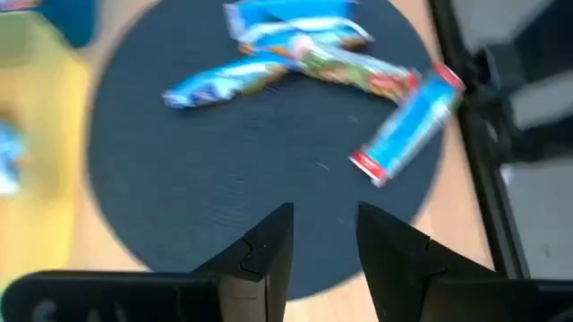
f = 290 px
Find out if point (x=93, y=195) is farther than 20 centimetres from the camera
yes
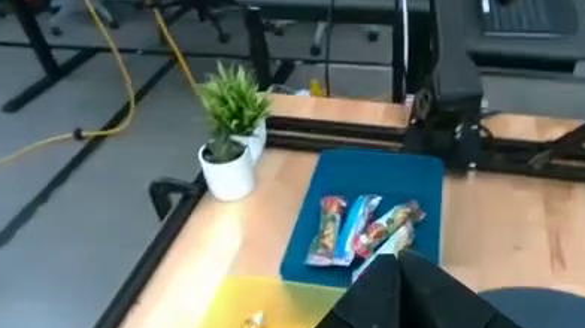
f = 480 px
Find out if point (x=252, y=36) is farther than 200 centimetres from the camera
yes
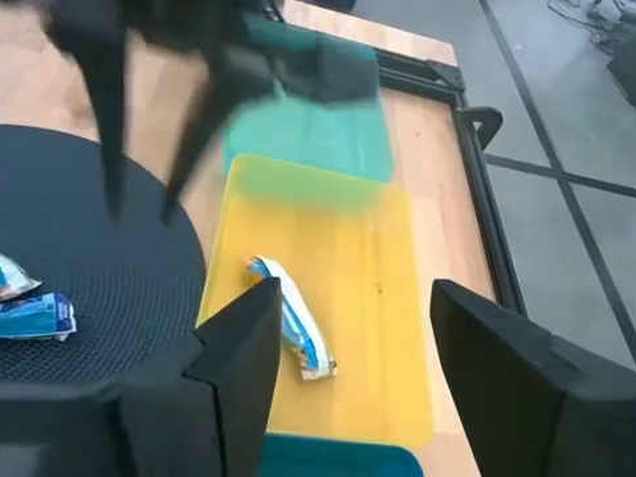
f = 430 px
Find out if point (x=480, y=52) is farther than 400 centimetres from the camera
no
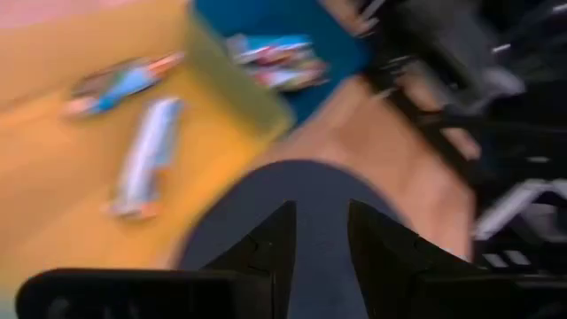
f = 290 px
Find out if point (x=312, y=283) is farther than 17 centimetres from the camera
yes
